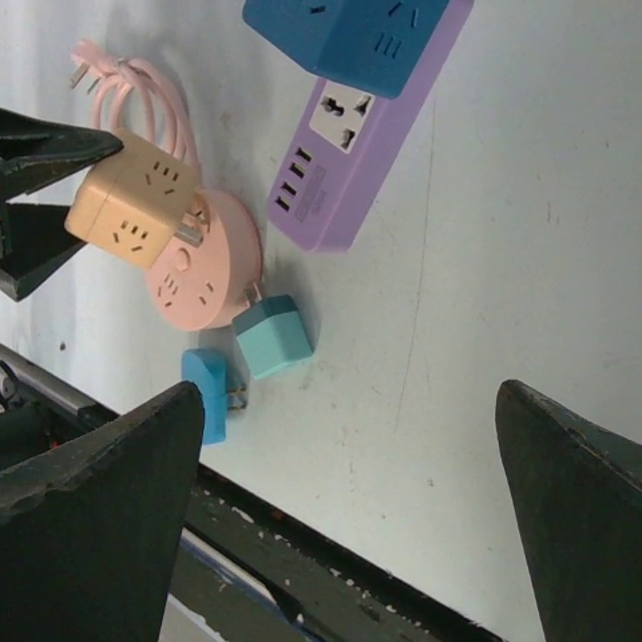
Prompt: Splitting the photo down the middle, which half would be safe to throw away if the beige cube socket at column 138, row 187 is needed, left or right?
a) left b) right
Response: b) right

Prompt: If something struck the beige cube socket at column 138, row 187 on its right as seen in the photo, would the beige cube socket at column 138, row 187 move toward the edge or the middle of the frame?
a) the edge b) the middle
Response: a) the edge

